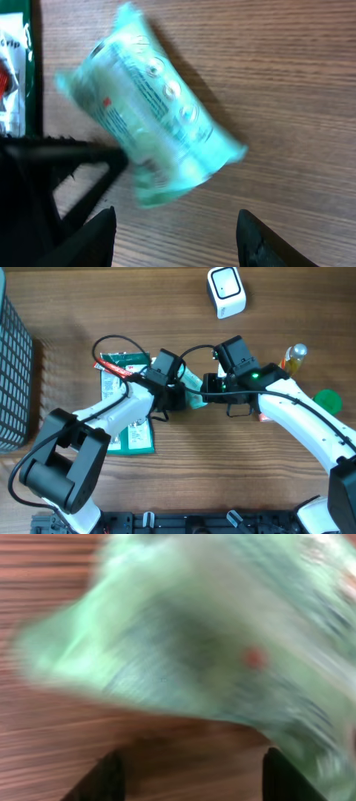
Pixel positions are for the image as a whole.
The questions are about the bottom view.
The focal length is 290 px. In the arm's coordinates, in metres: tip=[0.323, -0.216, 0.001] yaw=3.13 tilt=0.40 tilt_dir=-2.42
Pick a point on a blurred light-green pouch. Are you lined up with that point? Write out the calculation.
Blurred light-green pouch: at (227, 647)
Going straight down, the gripper lands at: (187, 746)
Gap right in the image ~ 0.013 m
Gap up in the image ~ 0.038 m
Image right, in the arm's axes = (cos(yaw), sin(yaw)) = (cos(3.13), sin(3.13)) = (-1.000, 0.012)
Image up, in the arm's axes = (-sin(yaw), cos(yaw)) = (-0.012, -1.000)
Move = gap right * image right + gap up * image up = 0.013 * (-1.000, 0.012) + 0.038 * (-0.012, -1.000) = (-0.013, -0.038) m
Target = tip + move = (0.323, -0.216) + (-0.013, -0.038) = (0.310, -0.254) m
Distance to move = sqrt((-0.013)**2 + (-0.038)**2) = 0.040 m
Lined up (within 0.02 m)? 0.040 >= 0.02, so no
